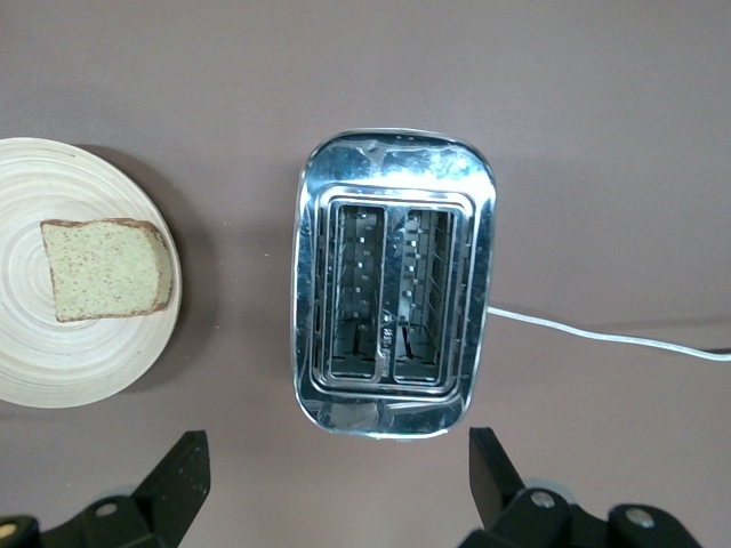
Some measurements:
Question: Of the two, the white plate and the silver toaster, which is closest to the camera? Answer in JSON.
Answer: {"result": "silver toaster"}

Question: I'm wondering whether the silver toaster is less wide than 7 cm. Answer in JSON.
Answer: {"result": false}

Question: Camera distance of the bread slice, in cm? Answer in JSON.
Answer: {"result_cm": 48.0}

